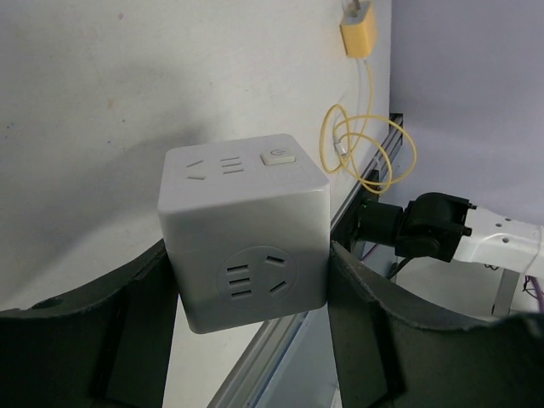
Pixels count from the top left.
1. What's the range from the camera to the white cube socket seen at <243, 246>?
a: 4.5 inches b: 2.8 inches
a: 4.5 inches
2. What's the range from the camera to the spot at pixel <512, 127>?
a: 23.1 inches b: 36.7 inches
a: 23.1 inches
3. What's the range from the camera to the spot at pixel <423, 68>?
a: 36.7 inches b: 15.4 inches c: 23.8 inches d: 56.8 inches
c: 23.8 inches
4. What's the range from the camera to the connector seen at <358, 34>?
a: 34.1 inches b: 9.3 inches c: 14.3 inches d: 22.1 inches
c: 14.3 inches
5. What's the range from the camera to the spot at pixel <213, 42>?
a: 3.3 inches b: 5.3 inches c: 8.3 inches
c: 8.3 inches
